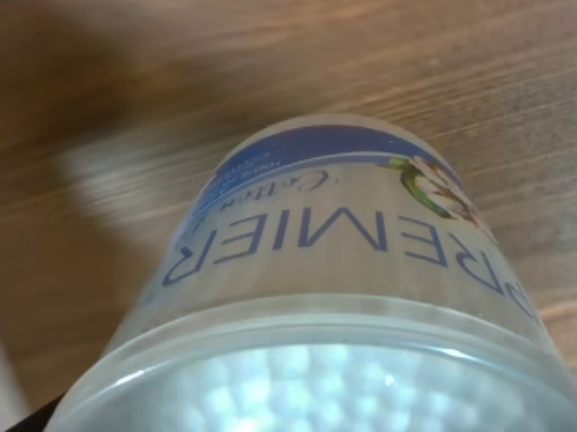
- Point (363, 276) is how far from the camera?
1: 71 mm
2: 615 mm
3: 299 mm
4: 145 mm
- 1: 71 mm
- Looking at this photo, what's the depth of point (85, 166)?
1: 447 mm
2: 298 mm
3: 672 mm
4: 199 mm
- 4: 199 mm
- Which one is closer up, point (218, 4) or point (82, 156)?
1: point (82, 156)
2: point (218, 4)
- 2: point (218, 4)
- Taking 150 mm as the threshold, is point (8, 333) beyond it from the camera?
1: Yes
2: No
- 1: Yes
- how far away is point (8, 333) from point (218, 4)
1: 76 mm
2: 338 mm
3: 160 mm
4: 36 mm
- 3: 160 mm
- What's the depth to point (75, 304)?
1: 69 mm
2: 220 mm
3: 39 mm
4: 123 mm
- 2: 220 mm
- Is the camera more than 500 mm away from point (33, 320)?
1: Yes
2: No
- 2: No
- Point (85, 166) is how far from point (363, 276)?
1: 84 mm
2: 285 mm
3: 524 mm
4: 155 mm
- 4: 155 mm
